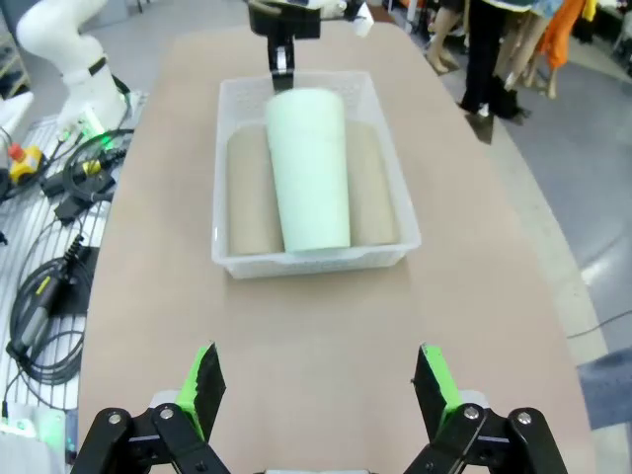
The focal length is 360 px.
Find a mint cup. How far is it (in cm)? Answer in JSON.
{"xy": [311, 168], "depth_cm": 32.3}
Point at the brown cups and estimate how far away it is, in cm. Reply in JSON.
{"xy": [251, 193], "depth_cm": 37.0}
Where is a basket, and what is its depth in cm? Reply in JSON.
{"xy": [316, 260], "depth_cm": 34.8}
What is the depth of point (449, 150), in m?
0.534
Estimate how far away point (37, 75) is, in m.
2.314
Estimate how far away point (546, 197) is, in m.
1.635
